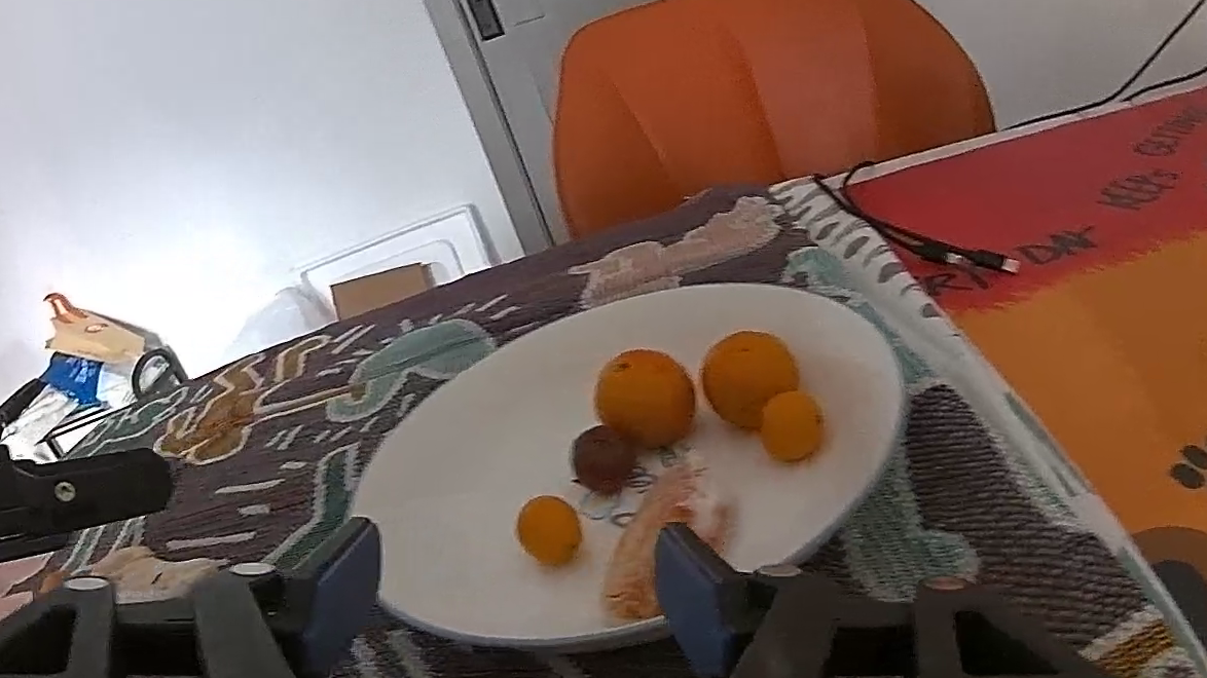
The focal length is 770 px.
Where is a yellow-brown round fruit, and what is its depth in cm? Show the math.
Pixel: (748, 370)
Endpoints: (713, 410), (780, 340)
Apparent size = √((780 − 713)² + (410 − 340)²) = 97 px
Real size ≈ 3.7 cm
Distance from the camera = focal length × real size ÷ apparent size = 770 × 3.7 ÷ 97 = 29.4 cm
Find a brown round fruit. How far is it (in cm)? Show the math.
Pixel: (600, 458)
Endpoints: (574, 441), (628, 478)
Apparent size = √((628 − 574)² + (478 − 441)²) = 65 px
Real size ≈ 2.5 cm
Distance from the camera = focal length × real size ÷ apparent size = 770 × 2.5 ÷ 65 = 29.6 cm
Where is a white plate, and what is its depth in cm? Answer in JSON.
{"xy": [446, 486], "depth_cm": 30.7}
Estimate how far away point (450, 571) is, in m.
0.259
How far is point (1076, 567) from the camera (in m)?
0.157
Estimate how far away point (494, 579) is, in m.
0.256
